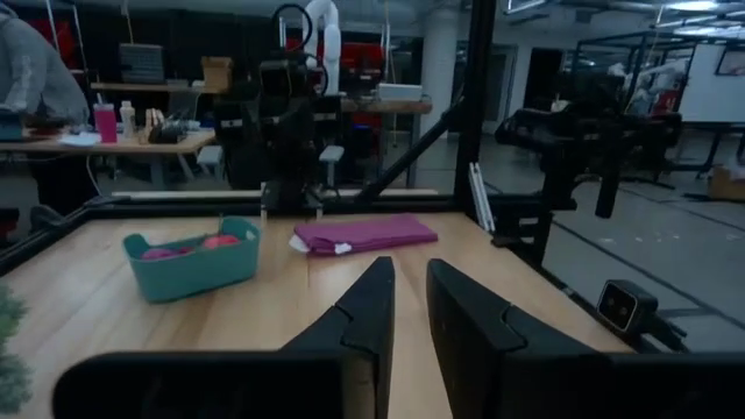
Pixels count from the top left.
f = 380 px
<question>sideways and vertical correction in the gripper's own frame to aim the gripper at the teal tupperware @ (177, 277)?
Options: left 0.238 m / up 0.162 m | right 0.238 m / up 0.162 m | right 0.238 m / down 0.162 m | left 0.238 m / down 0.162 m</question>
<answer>left 0.238 m / down 0.162 m</answer>
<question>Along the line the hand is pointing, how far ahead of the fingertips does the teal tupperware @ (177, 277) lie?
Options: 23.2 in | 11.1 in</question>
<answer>11.1 in</answer>
